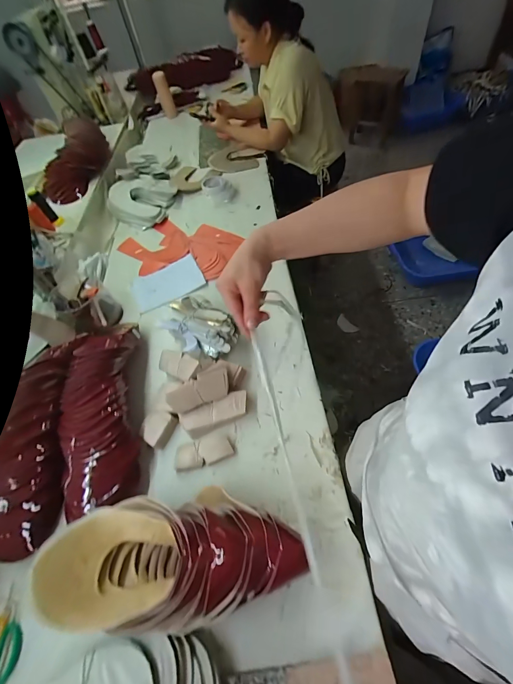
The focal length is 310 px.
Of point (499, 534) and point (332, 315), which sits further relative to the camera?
point (332, 315)

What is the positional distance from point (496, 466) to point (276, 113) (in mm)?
1403

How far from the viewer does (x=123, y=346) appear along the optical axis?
72.7 centimetres

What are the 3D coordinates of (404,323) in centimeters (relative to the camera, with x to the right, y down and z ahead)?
(78.9, -10.0, 162.2)

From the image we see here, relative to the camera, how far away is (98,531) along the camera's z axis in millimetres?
497

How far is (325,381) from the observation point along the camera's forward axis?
145.4cm

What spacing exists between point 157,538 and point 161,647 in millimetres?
145

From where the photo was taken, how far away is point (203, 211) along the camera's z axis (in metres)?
1.171

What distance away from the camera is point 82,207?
112.3 cm

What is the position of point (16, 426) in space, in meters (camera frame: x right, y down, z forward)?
(-0.494, 0.173, 0.628)

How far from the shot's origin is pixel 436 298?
1.671 metres

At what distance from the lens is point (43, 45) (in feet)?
4.572

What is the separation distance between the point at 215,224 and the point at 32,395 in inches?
32.03

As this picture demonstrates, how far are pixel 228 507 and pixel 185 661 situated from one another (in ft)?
0.684

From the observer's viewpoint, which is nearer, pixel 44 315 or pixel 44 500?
pixel 44 500

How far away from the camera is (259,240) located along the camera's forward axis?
1.322 feet

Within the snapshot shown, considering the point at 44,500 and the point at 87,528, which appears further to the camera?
the point at 44,500

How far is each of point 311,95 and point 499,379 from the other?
1476 mm

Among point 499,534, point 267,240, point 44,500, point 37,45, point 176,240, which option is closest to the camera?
point 499,534

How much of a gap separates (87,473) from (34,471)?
111 millimetres

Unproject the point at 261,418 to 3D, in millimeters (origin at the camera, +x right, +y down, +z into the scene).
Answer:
(11, 170, 680)

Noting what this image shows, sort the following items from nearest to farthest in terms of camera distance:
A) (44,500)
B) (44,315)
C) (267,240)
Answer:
(267,240), (44,500), (44,315)

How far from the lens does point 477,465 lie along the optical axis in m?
0.183
